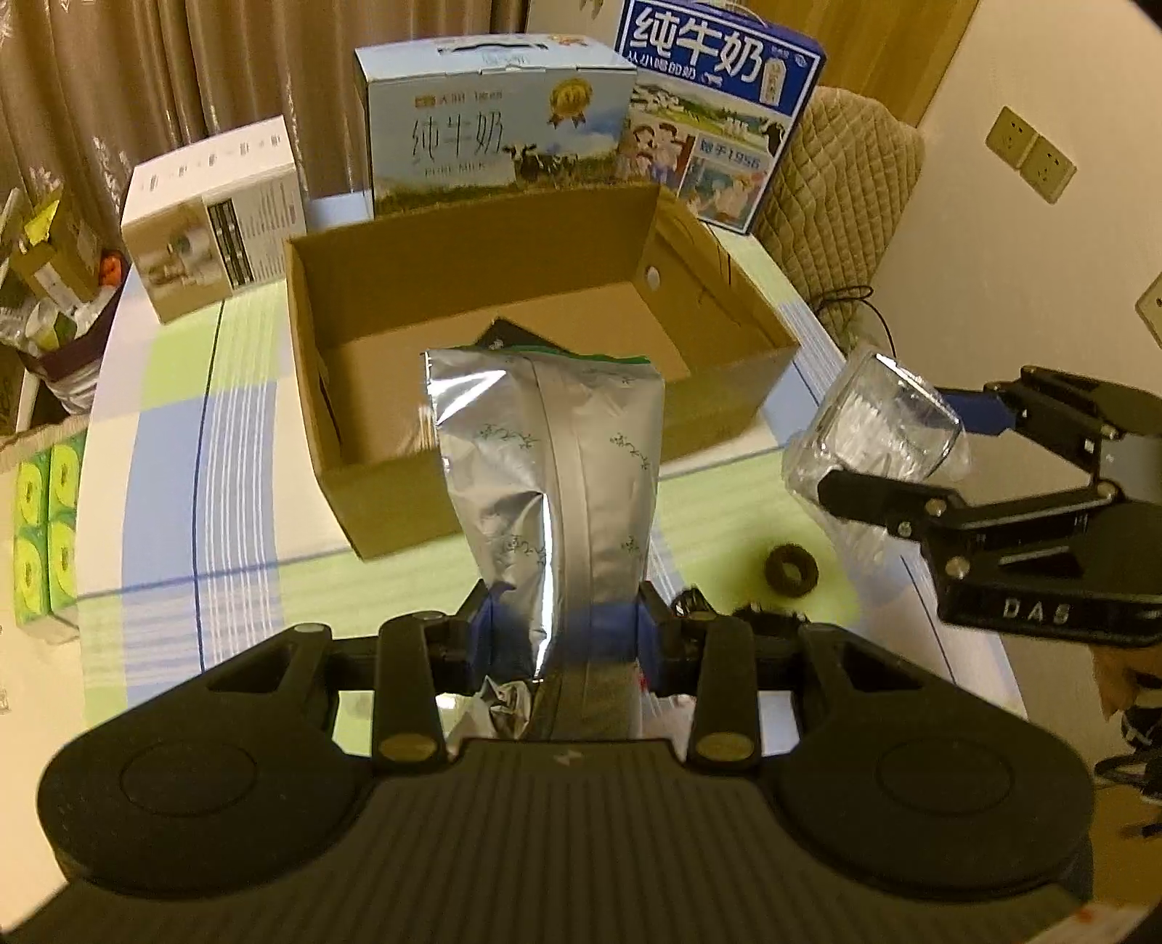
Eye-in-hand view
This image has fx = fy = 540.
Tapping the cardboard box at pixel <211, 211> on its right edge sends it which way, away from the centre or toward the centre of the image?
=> away from the centre
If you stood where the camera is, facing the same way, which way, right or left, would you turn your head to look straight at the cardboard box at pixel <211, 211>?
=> left
